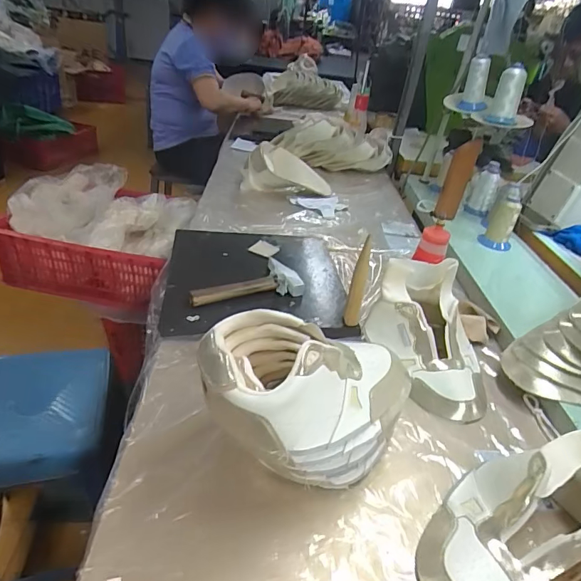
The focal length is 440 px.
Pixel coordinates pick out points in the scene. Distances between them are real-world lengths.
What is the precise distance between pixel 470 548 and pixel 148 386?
0.396m

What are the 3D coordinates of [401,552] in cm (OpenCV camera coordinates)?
(10.5, 24.9, 41.4)

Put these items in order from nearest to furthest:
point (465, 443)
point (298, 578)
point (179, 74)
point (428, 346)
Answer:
point (298, 578) → point (465, 443) → point (428, 346) → point (179, 74)

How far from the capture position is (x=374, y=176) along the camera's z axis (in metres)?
1.317

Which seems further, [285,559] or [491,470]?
[491,470]

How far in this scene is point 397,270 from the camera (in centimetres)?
65.5

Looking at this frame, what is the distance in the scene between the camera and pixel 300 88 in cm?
194.9

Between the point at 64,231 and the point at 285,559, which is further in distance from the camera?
the point at 64,231

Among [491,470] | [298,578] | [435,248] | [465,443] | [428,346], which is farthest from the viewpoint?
[435,248]

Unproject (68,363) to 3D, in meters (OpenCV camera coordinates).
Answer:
(-0.450, 0.148, 0.884)

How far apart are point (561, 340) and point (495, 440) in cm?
16.9

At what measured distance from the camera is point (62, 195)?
134.2 cm

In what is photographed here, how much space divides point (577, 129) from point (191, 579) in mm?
1156

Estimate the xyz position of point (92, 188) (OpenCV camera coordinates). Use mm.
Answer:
(-605, -312, 1331)

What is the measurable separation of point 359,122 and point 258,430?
1.339 meters

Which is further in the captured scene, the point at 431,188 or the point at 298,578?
the point at 431,188

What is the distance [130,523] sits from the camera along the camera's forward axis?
1.336ft

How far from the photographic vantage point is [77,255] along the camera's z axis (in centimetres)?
116.3

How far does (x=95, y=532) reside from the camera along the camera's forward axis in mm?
400

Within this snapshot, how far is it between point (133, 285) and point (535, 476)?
1036mm

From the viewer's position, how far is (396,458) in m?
0.507

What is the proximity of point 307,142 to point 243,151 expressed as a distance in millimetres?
238

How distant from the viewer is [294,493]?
45.6cm
